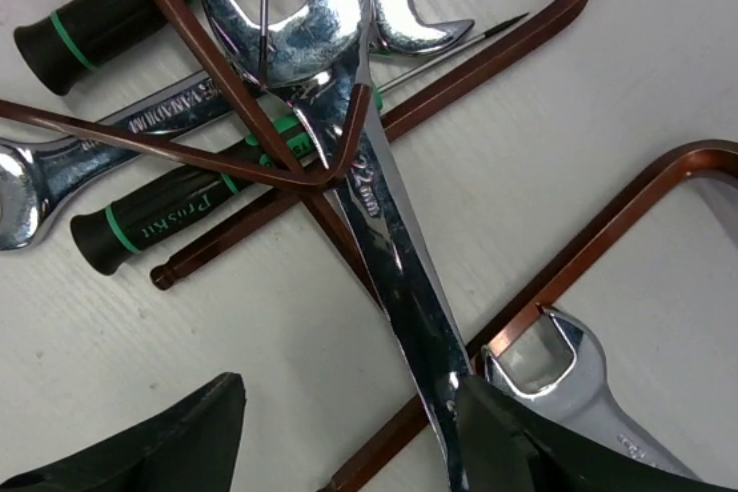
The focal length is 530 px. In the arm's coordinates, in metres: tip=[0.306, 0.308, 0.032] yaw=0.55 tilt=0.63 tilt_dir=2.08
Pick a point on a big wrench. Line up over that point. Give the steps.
Big wrench: pixel (320, 40)
Spot straight below the gripper: (346, 356)
Error right in the image ~ -0.005 m
Error up in the image ~ 0.092 m
Image right, in the arm's axes = (cos(yaw), sin(yaw)) = (cos(0.55), sin(0.55)) = (0.853, 0.523)
Image up, in the arm's axes = (-sin(yaw), cos(yaw)) = (-0.523, 0.853)
Move = error right * image right + error up * image up = -0.005 * (0.853, 0.523) + 0.092 * (-0.523, 0.853) = (-0.052, 0.076) m
Goal = tip + move = (0.306, 0.308) + (-0.052, 0.076) = (0.254, 0.384) m
Distance to move = sqrt((-0.052)**2 + 0.076**2) = 0.092 m
Already lined up (within 0.02 m)? 0.092 >= 0.02, so no
